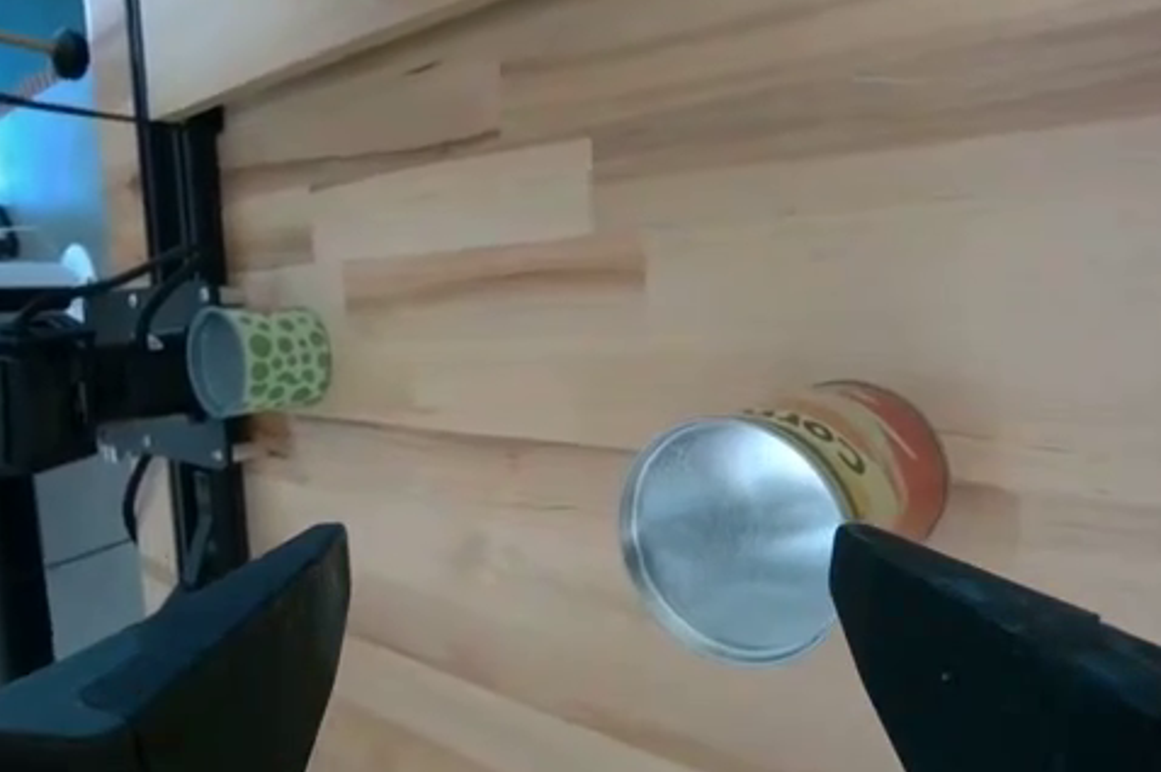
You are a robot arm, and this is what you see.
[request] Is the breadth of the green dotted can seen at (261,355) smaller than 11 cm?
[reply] yep
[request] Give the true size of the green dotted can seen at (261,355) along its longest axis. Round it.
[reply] 8 cm
